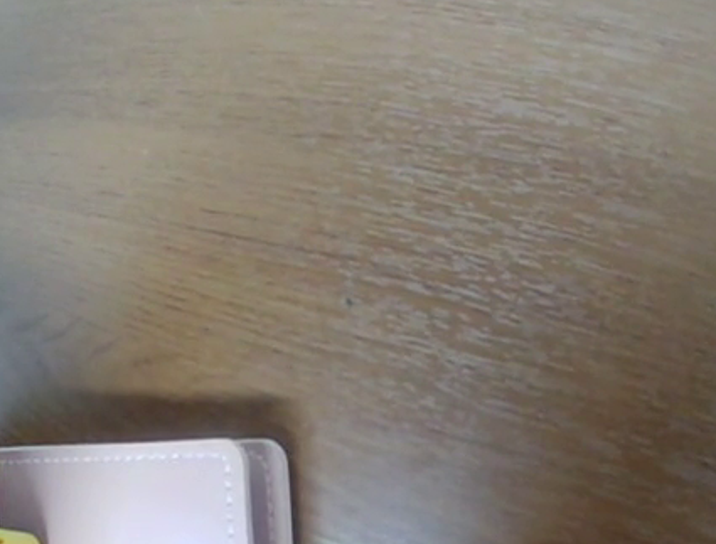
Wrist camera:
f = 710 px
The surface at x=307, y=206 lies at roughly 14.8 centimetres from the camera.
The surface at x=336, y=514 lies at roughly 13.5 centimetres from the camera.
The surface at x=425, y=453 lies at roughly 13.1 centimetres from the camera.
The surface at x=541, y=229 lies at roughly 13.0 centimetres from the camera.
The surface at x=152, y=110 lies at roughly 16.8 centimetres from the camera.
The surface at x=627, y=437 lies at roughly 11.9 centimetres from the camera.
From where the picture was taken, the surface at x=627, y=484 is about 11.7 centimetres away.
